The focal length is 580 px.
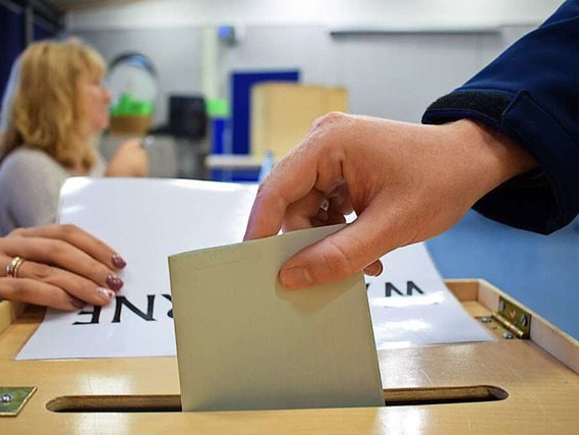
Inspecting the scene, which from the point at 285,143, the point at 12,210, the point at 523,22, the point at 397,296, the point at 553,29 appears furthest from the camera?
the point at 523,22

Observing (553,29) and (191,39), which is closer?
(553,29)

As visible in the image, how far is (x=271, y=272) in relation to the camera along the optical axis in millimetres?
420

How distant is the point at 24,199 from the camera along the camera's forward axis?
155 cm

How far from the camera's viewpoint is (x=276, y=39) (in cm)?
605

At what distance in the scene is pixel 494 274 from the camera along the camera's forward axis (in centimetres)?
322

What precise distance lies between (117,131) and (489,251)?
2.91 meters

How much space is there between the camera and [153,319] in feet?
1.97

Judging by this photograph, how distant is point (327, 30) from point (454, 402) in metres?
5.93

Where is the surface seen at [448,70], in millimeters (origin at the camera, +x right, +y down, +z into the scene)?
(1556, -1436, 5732)

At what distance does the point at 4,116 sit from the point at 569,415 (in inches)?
71.5

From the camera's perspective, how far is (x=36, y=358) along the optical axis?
20.0 inches

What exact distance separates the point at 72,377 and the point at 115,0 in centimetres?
644

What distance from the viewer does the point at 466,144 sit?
18.6 inches

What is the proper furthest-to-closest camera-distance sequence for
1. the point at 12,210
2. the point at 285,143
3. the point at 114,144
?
the point at 114,144
the point at 285,143
the point at 12,210

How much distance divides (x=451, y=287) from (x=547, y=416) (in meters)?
0.32

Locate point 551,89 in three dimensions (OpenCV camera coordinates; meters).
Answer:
(0.22, -0.11, 0.49)

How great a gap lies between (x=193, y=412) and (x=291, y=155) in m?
0.20

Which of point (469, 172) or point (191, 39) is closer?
point (469, 172)

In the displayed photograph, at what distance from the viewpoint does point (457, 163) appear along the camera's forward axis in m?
0.46

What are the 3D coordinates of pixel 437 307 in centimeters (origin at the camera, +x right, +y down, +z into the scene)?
(16, 10, 63)

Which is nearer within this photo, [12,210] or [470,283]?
[470,283]

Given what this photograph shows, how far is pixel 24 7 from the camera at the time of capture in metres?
5.52
